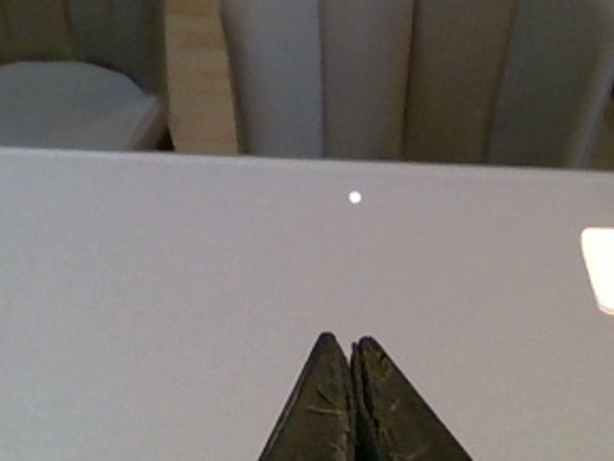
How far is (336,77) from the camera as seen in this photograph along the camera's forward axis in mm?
1012

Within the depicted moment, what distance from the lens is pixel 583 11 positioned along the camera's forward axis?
92.7 centimetres

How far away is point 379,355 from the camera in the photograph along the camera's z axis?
94 millimetres

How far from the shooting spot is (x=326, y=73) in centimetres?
101.0

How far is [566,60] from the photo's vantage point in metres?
0.952

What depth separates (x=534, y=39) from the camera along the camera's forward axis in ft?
3.168

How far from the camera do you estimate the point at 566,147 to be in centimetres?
98.5

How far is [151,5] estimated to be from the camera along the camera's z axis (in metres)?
1.283

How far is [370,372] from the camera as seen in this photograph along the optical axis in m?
0.092
